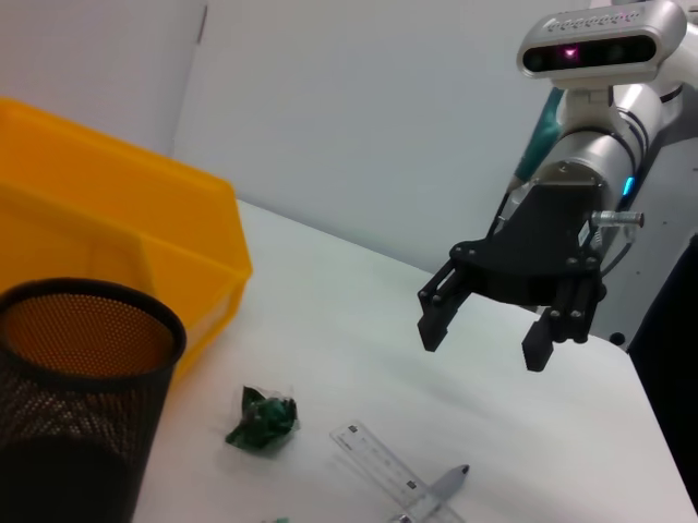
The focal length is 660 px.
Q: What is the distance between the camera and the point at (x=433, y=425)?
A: Approx. 498 millimetres.
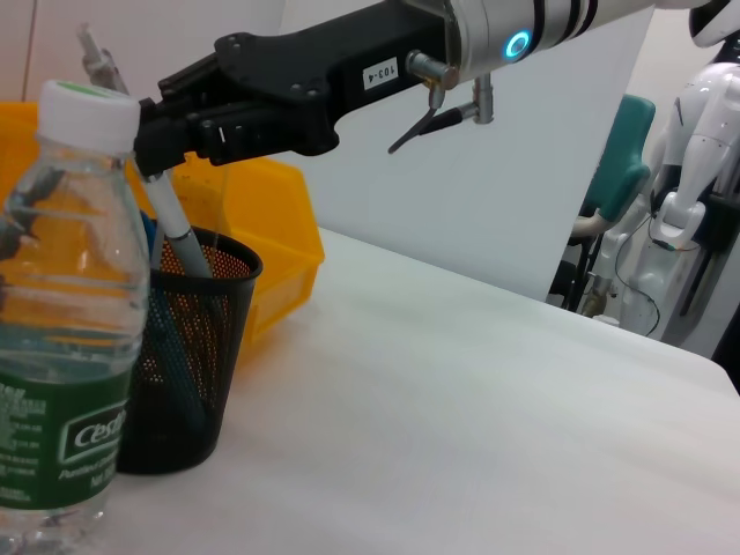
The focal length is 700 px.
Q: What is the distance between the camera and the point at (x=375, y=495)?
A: Approx. 372 millimetres.
